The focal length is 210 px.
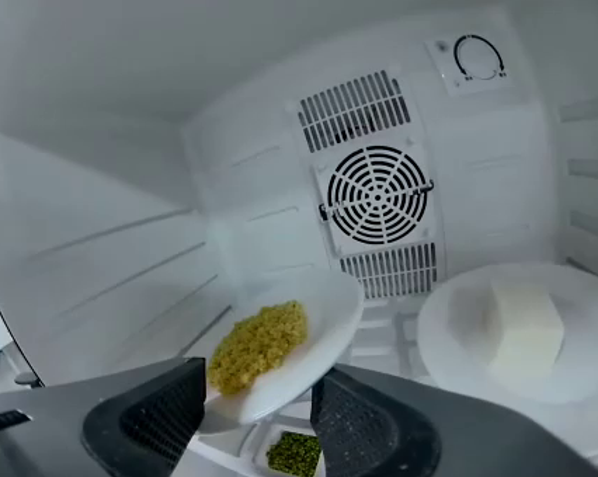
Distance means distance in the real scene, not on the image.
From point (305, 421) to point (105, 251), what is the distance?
0.28 metres

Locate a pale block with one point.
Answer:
(539, 348)

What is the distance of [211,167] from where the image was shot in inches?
8.18

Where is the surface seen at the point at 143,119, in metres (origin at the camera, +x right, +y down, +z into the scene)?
(-0.128, -0.108, 0.142)

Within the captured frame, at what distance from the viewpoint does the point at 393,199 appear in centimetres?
16.8

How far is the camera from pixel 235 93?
0.576ft

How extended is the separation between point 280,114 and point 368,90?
7.7 centimetres

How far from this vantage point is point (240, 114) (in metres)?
0.18

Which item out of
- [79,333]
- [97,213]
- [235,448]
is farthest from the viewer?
[235,448]

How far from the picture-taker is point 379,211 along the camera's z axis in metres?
0.17

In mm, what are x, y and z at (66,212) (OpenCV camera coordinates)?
(-151, -22, 90)

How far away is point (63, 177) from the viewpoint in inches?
3.53

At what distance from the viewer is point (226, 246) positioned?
227 mm

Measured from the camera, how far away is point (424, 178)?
162 mm

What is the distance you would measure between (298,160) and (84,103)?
0.567ft

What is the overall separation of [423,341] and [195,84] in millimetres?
238

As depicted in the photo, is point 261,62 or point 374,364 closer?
point 261,62

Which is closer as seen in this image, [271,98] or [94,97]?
[94,97]
